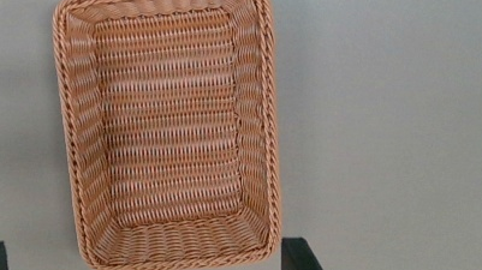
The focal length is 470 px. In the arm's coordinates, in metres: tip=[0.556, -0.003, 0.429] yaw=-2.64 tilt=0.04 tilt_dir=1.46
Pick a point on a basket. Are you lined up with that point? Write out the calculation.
Basket: at (170, 136)
Where the gripper would land: (171, 76)
Gap right in the image ≈ -0.002 m
Gap up in the image ≈ -0.077 m
Image right, in the arm's axes = (cos(yaw), sin(yaw)) = (cos(-2.64), sin(-2.64)) = (-0.877, -0.481)
Image up, in the arm's axes = (-sin(yaw), cos(yaw)) = (0.481, -0.877)
Move = gap right × image right + gap up × image up = -0.002 × (-0.877, -0.481) + (-0.077) × (0.481, -0.877) = (-0.035, 0.068) m
Target = tip + move = (0.556, -0.003) + (-0.035, 0.068) = (0.521, 0.065) m
Length of the move = √((-0.035)² + 0.068²) = 0.076 m
Lined up (within 0.02 m)? 0.076 ≥ 0.02, so no
